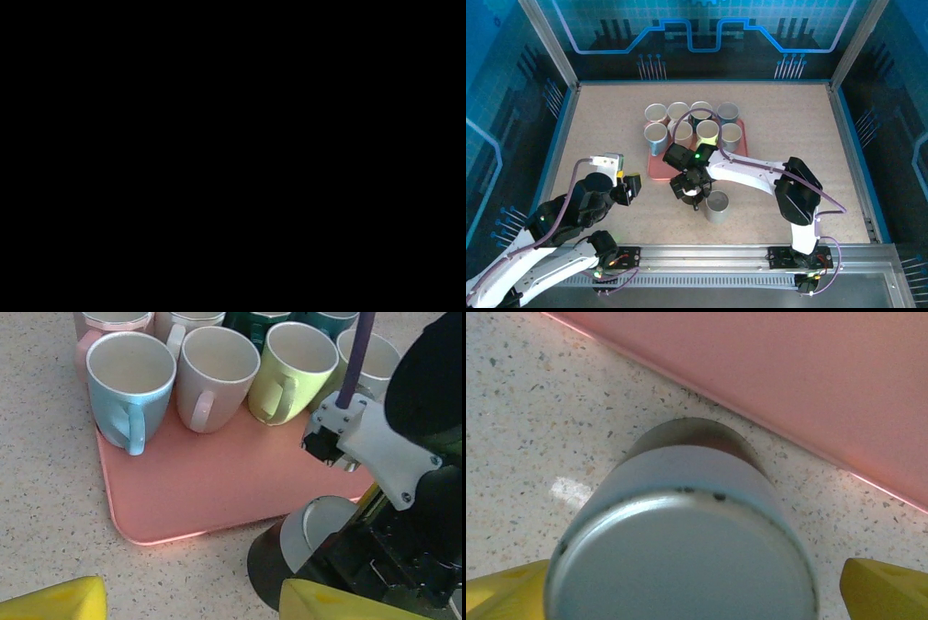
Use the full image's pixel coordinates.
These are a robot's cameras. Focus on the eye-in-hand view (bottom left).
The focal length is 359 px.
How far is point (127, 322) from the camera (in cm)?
34.0
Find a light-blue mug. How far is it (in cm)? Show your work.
Pixel: (130, 384)
Opposite edges: (110, 443), (139, 333)
Size in pixels = sqrt((139 - 110)^2 + (443 - 333)^2) = 114 px
True size: about 11.5 cm
Depth = focal length * true size / size in pixels = 359 * 11.5 / 114 = 36.2 cm
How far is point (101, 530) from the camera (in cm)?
34.9
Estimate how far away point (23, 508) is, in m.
0.347
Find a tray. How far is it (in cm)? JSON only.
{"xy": [196, 476], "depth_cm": 39.7}
